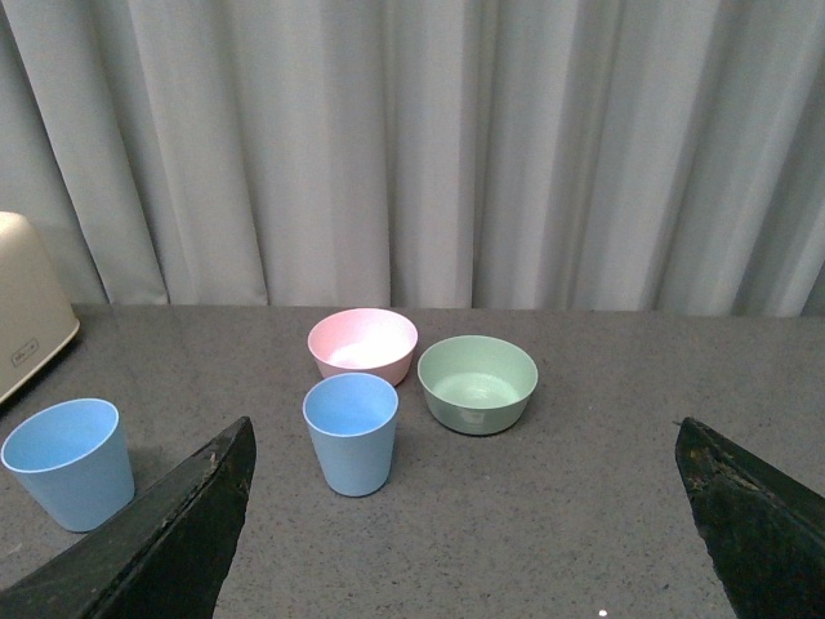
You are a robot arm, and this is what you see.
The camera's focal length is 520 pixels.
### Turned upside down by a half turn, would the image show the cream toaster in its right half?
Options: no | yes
yes

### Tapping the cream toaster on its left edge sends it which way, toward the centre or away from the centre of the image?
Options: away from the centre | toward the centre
toward the centre

